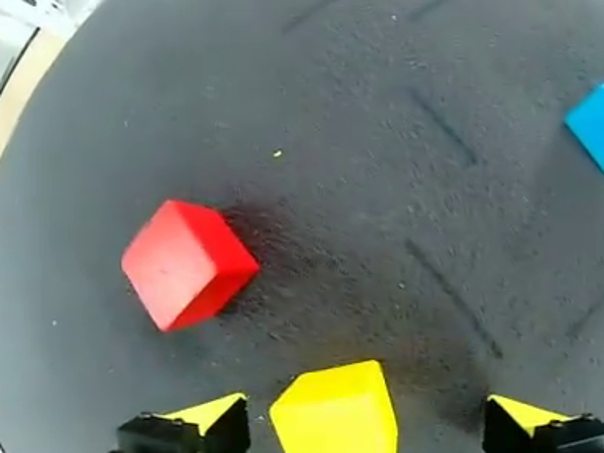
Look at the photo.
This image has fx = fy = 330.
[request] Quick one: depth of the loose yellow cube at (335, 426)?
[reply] Approximately 7.4 centimetres.
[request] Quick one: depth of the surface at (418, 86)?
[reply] Approximately 10.6 centimetres.
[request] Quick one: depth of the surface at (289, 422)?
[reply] Approximately 7.7 centimetres.
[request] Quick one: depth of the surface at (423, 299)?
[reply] Approximately 10.0 centimetres.
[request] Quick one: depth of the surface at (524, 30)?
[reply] Approximately 9.7 centimetres.
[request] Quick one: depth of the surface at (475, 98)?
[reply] Approximately 10.0 centimetres.
